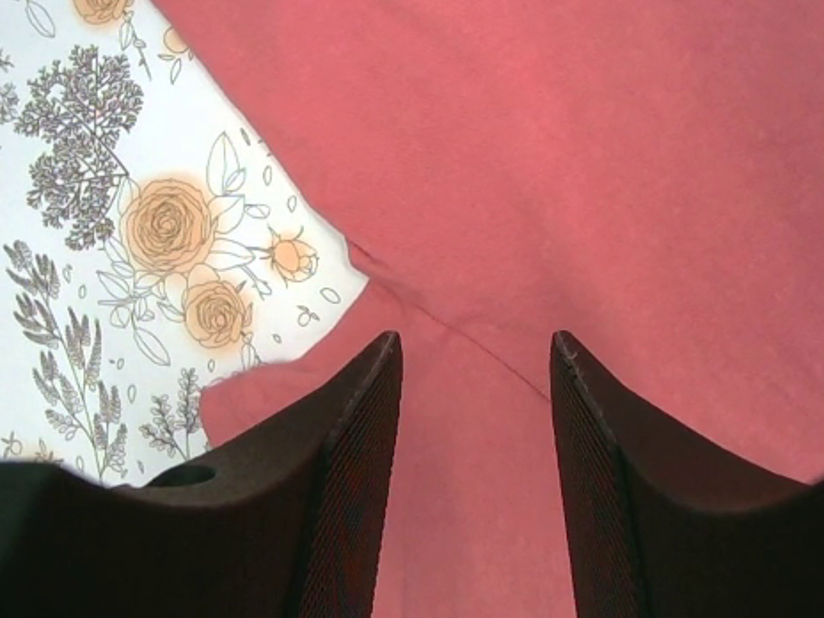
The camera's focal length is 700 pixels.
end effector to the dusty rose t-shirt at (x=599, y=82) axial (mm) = 133
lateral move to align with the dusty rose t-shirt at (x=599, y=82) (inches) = right: 1.8
